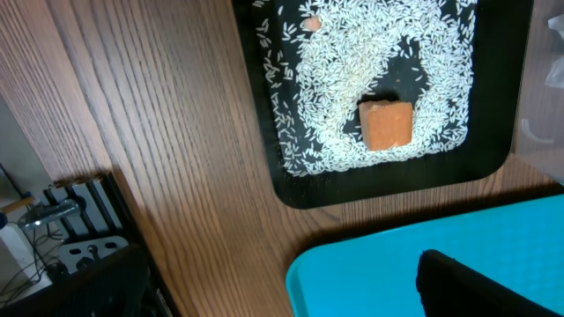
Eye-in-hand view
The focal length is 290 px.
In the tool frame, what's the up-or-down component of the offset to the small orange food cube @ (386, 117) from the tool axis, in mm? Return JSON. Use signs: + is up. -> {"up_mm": 4}
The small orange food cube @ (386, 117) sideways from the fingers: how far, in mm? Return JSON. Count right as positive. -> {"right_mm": 81}
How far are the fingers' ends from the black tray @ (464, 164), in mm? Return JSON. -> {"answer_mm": 238}
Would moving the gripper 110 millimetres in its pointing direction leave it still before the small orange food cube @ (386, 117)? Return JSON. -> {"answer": true}
